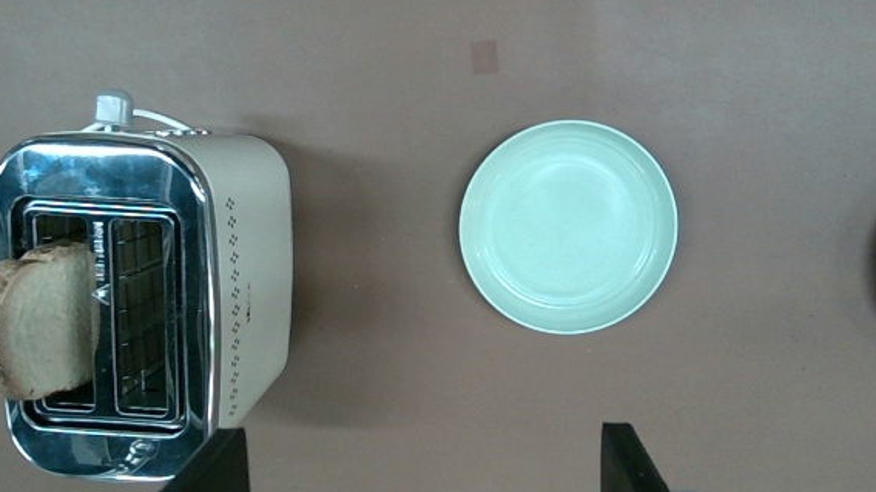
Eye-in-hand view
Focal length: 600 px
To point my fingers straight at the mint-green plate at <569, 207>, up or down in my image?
up
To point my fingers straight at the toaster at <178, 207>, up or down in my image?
up
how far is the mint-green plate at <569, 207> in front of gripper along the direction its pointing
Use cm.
40.2 cm
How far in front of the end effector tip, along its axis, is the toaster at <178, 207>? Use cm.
23.2 cm
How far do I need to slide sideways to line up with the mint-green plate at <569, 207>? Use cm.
right by 10.7 cm
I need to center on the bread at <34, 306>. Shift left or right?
left
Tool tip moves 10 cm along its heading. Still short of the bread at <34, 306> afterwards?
yes
